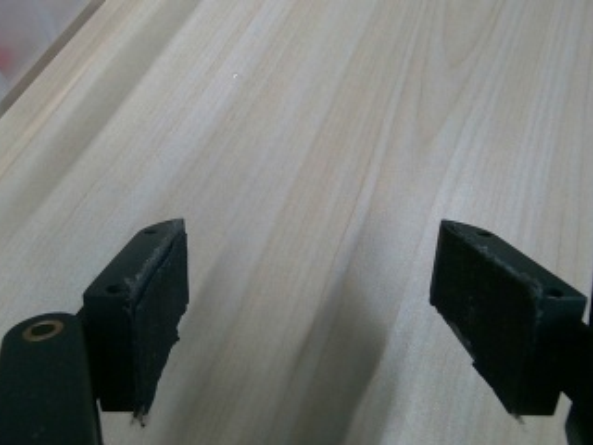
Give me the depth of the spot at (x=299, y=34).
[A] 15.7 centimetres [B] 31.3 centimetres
A
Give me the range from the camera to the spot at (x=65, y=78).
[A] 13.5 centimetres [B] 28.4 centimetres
A
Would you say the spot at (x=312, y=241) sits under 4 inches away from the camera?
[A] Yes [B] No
B
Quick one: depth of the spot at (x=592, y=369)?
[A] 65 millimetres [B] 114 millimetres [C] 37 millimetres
A
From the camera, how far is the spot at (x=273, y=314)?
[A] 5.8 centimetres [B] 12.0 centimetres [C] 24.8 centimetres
B
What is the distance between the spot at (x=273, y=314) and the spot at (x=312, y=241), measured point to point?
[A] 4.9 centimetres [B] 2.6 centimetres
B
